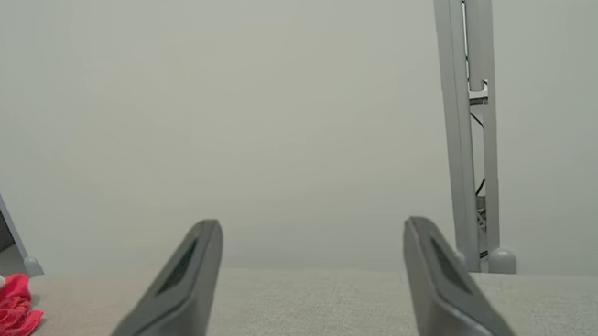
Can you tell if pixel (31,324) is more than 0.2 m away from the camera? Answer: yes
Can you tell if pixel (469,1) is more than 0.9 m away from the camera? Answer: no
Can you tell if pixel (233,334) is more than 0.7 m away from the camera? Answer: no
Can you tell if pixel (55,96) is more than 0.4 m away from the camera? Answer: yes
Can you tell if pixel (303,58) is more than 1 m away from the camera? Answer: no
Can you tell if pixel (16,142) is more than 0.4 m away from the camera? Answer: yes
